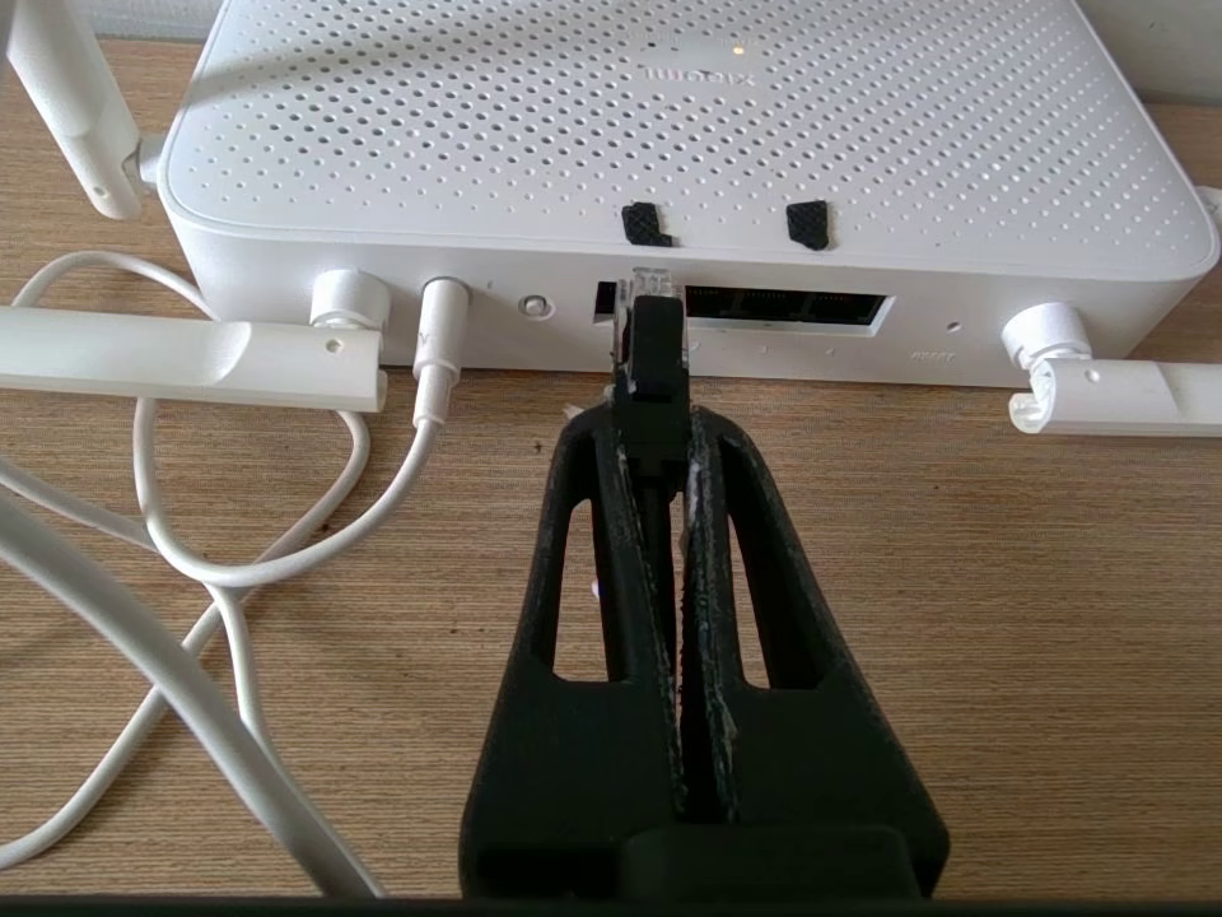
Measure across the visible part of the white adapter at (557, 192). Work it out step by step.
Actual size ≈ 19.9 cm
Endpoints: (158, 192), (1194, 192)
Apparent size = 1194 - 158 = 1036 px
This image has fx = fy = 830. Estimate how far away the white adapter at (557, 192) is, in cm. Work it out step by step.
Distance from the camera = focal length × actual size / apparent size = 830 × 19.9 / 1036 = 15.9 cm
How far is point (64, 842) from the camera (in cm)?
12.2
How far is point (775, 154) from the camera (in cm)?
15.9
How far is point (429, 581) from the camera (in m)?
0.148
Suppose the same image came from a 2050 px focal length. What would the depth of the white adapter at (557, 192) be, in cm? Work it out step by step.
Distance from the camera = focal length × actual size / apparent size = 2050 × 19.9 / 1036 = 39.4 cm
